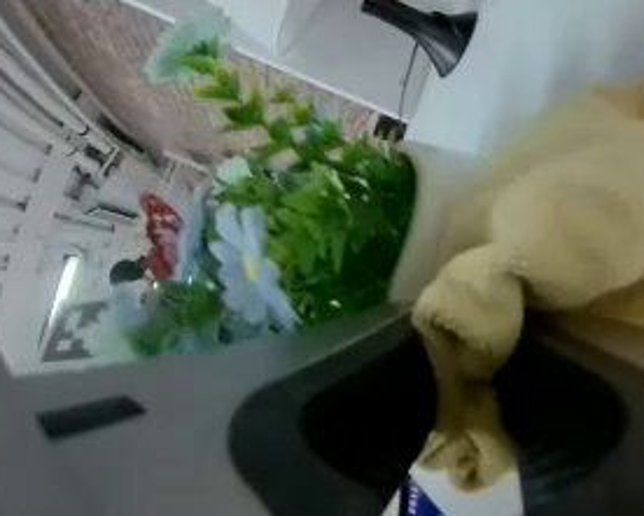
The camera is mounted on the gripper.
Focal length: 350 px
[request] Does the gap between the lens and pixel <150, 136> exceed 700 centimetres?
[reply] nope
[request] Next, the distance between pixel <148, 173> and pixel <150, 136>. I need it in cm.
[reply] around 92.2 centimetres
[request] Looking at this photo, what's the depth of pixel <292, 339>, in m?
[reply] around 0.092 metres
